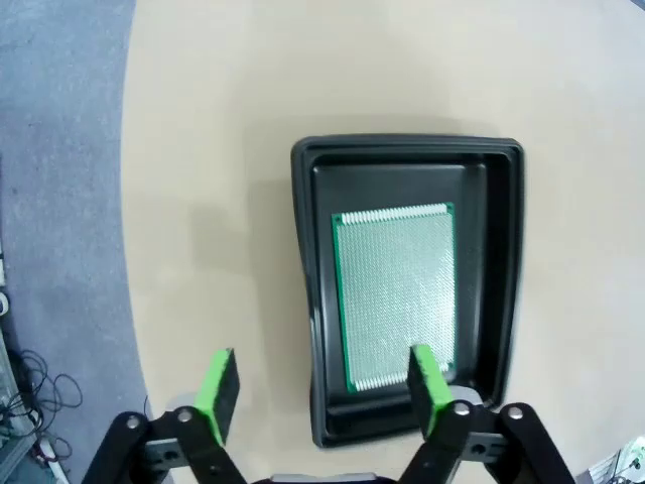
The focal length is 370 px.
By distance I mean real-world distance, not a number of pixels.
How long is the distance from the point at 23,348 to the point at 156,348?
131.3cm

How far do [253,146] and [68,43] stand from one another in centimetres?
121.0

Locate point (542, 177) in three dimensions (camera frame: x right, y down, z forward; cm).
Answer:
(16.5, -5.2, 23.5)

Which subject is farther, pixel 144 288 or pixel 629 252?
pixel 629 252

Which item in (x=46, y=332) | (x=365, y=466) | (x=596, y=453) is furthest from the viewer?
(x=46, y=332)

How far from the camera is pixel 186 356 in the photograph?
0.216 meters

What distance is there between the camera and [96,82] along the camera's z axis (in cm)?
90.2

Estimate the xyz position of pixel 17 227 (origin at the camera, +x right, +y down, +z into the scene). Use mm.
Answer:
(-1038, -67, 919)

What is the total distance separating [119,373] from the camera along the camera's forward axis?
3.495 ft

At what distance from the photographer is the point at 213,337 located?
0.217 m

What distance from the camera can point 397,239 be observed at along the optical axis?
0.724 ft

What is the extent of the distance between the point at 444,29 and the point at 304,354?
0.778 ft

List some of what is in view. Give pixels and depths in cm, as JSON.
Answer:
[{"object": "BCB", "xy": [395, 292], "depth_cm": 22.9}]

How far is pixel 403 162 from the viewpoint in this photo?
0.681ft

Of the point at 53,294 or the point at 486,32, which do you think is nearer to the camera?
the point at 486,32

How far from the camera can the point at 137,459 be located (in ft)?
0.295

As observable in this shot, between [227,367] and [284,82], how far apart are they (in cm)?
15.8

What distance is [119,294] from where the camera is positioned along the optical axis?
1.026 m
